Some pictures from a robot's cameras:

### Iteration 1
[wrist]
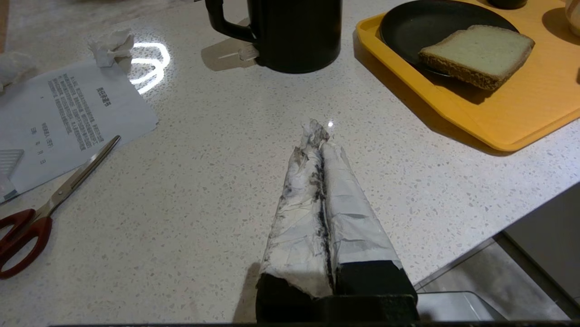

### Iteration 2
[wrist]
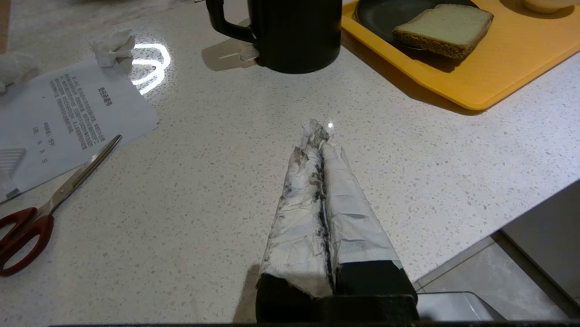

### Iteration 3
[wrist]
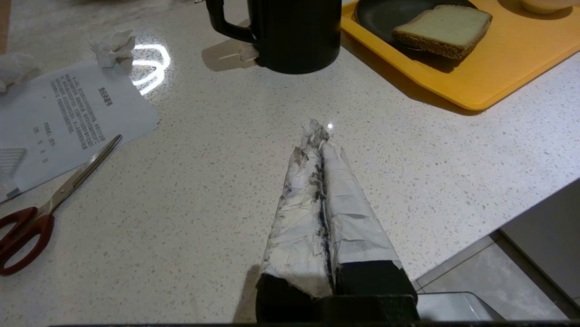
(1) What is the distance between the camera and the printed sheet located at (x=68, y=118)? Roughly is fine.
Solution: 44 centimeters.
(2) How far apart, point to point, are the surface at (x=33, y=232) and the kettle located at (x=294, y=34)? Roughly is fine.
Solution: 39 centimeters.
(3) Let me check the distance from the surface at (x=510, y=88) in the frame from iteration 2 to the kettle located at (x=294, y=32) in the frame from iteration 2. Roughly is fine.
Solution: 30 centimeters.
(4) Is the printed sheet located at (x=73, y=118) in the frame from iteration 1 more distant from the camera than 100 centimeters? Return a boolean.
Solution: False
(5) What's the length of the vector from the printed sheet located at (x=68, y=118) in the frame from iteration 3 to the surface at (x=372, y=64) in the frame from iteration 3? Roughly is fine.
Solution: 46 centimeters.
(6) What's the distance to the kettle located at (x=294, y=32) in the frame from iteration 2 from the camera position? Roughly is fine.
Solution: 40 centimeters.
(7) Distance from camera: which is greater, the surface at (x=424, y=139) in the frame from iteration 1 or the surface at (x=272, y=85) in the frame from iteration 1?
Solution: The surface at (x=272, y=85) in the frame from iteration 1.
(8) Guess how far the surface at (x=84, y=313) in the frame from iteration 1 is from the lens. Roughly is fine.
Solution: 27 centimeters.
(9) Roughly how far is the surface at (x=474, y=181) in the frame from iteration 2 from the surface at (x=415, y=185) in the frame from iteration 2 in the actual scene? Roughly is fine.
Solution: 6 centimeters.
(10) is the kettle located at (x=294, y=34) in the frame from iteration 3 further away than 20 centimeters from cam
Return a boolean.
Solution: True
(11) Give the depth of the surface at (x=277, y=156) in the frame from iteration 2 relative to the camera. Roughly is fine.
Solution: 36 centimeters.
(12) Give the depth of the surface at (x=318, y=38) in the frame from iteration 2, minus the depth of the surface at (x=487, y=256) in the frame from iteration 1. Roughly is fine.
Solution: -66 centimeters.
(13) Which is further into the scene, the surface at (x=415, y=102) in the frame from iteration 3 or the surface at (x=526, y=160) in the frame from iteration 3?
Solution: The surface at (x=415, y=102) in the frame from iteration 3.
